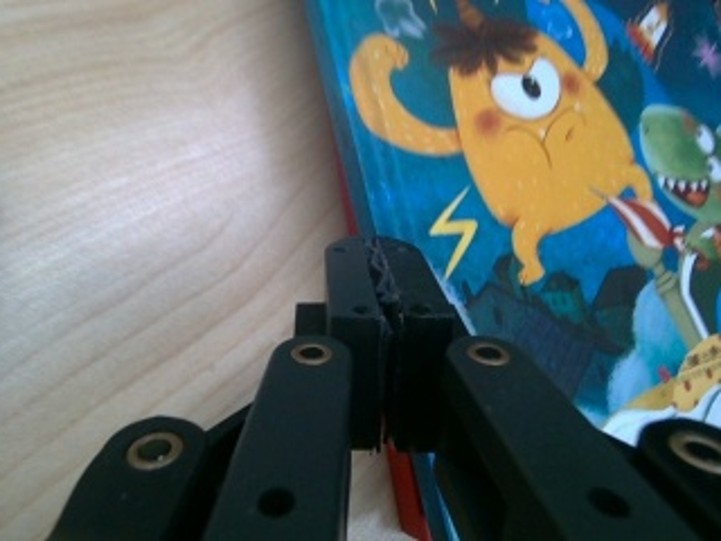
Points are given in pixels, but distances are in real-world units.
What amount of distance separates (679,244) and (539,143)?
69mm

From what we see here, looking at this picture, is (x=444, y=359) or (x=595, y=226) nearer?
(x=444, y=359)

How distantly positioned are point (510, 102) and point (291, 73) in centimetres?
7.0

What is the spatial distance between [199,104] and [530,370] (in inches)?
4.57

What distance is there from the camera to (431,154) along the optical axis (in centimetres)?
13.7

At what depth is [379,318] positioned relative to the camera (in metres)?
0.080

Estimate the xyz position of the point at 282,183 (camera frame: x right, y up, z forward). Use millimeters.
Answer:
(-24, 26, 146)

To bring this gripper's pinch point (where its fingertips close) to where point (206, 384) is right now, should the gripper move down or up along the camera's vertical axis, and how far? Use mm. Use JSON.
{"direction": "down", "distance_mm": 27}

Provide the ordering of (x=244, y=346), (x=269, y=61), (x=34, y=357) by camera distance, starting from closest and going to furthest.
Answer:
(x=34, y=357)
(x=244, y=346)
(x=269, y=61)

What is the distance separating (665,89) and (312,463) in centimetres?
22.1

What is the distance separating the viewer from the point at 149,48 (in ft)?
0.445

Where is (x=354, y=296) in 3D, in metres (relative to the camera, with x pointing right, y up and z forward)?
(-0.001, -0.005, 0.086)

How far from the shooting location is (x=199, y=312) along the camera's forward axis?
125 mm

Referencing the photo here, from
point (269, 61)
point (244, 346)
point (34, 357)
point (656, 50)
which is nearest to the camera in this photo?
point (34, 357)

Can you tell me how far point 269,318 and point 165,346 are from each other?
2.8cm

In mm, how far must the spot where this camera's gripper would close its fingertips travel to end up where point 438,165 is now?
45

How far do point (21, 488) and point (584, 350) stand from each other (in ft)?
0.485

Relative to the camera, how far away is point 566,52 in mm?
179

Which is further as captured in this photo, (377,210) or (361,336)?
(377,210)

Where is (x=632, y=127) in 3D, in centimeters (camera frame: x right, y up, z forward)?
(9.9, 5.3, 18.8)

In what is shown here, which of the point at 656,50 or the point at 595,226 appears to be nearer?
the point at 595,226

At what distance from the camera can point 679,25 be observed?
22.6cm

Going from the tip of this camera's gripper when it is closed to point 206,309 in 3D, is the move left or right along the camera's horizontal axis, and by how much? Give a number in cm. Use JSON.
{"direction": "left", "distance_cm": 4.1}

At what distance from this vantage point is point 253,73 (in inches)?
5.92

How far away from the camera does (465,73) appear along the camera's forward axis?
152 millimetres

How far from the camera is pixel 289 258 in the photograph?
141mm

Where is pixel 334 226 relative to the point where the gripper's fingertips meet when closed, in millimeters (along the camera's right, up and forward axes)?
(-9, 16, 39)
